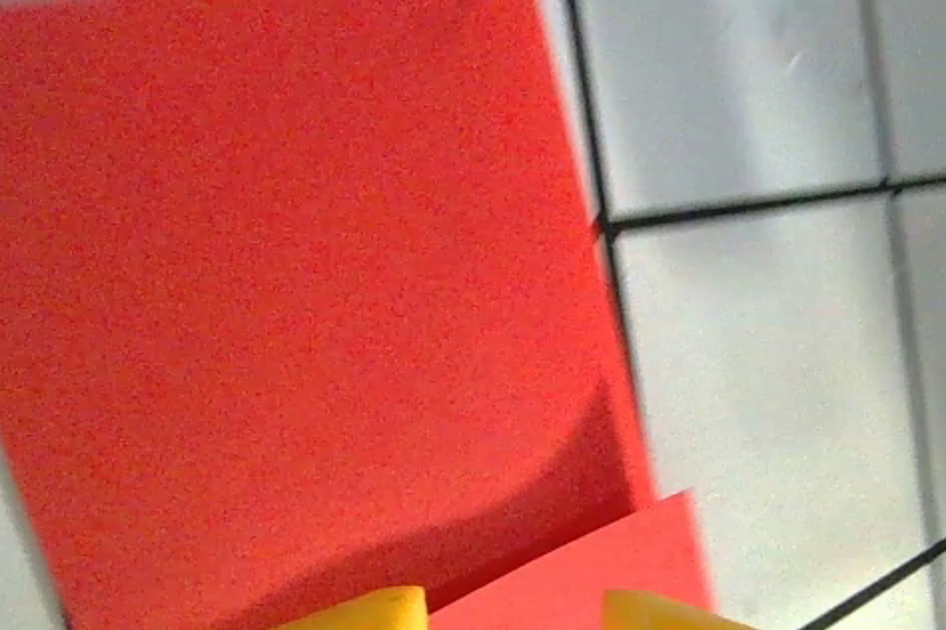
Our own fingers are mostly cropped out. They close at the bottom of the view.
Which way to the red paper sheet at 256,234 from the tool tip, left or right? left
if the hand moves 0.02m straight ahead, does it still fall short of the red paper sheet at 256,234 yes
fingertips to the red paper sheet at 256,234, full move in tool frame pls 0.037m left, then 0.035m up, then 0.042m forward
